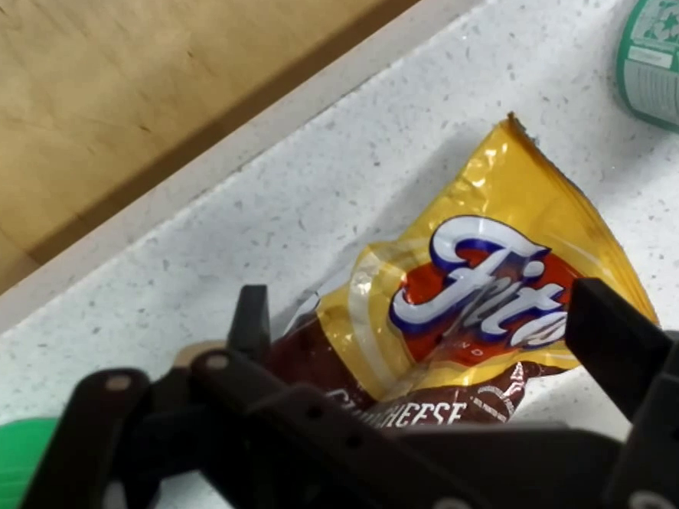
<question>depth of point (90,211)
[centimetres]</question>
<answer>32.8 centimetres</answer>
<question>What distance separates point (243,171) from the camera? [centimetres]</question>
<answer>17.4 centimetres</answer>
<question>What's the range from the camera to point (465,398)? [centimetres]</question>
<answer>22.0 centimetres</answer>
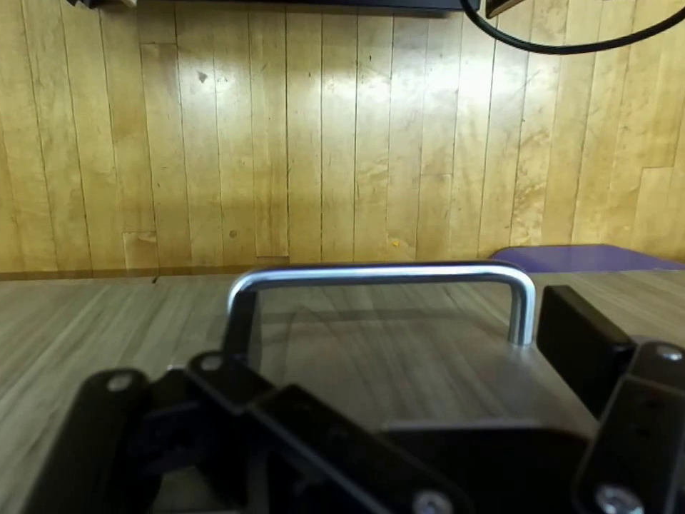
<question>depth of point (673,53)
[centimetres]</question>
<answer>91.0 centimetres</answer>
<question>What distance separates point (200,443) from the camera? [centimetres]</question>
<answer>11.5 centimetres</answer>
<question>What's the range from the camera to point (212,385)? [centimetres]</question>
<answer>10.6 centimetres</answer>
